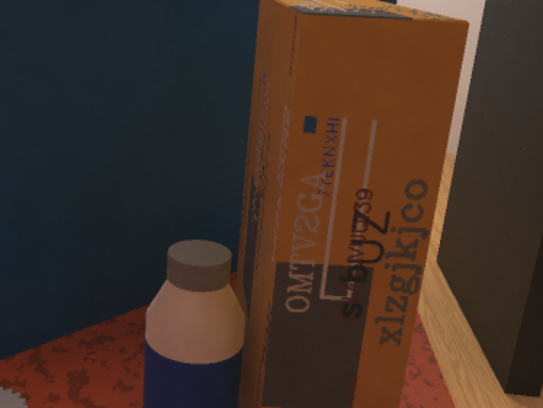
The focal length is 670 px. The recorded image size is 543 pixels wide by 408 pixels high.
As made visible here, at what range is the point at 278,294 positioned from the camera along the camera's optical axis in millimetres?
277

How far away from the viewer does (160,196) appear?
46.4cm

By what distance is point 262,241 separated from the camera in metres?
0.323

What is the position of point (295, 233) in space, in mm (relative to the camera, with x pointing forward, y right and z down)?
(269, 9, 11)

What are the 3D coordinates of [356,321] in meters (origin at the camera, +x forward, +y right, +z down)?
(0.285, 0.034, 0.048)

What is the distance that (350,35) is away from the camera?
0.802 ft

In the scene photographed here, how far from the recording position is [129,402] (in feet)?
1.240

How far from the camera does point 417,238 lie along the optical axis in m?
0.275

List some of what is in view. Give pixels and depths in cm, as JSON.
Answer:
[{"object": "box", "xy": [337, 238], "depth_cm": 27.2}, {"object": "bottle", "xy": [192, 363], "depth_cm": 30.7}]

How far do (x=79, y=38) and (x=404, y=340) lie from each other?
0.790 ft

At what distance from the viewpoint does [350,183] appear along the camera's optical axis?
26.4cm

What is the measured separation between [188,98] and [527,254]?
131.7cm

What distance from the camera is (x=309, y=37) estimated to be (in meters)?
0.243
